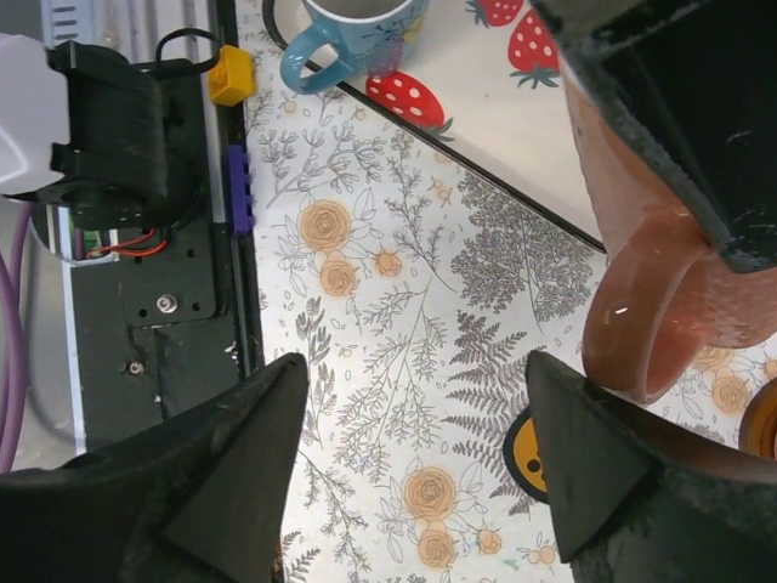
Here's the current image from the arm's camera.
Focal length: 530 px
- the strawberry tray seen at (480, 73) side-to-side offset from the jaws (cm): 4.7 right
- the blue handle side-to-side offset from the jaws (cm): 6.3 left
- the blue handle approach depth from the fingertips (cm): 23.9
